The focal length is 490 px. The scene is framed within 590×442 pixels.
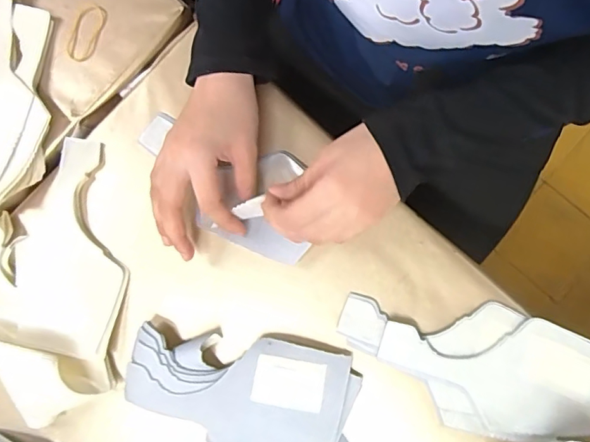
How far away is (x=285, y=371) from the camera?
0.392 metres

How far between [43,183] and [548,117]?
42.4 cm

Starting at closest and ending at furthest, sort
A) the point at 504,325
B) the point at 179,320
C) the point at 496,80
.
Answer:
the point at 496,80 < the point at 504,325 < the point at 179,320

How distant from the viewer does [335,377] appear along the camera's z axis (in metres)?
0.390

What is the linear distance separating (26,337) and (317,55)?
371 mm

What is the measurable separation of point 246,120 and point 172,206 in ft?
0.296

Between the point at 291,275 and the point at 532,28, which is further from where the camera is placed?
the point at 291,275

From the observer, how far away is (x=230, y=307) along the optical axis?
0.419 m

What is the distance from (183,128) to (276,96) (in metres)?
0.092

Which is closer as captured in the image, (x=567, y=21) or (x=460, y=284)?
(x=567, y=21)

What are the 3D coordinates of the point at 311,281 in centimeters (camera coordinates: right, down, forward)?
(1.5, 5.1, 41.1)

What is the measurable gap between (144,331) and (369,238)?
19.9cm

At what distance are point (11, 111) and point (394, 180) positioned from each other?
0.332 meters

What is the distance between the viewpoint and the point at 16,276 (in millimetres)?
426

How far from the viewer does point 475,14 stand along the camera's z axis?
0.291 metres

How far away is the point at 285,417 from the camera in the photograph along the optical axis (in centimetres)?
38.9

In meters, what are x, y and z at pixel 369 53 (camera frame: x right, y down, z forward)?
(0.066, -0.148, 0.419)

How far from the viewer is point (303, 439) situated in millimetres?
386

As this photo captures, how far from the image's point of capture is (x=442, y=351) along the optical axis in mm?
387

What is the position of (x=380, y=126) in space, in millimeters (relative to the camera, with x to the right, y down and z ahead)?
(62, -69, 347)

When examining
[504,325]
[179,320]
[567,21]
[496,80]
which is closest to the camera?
[567,21]

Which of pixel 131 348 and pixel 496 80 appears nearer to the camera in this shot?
pixel 496 80

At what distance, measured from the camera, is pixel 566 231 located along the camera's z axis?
103.6 centimetres
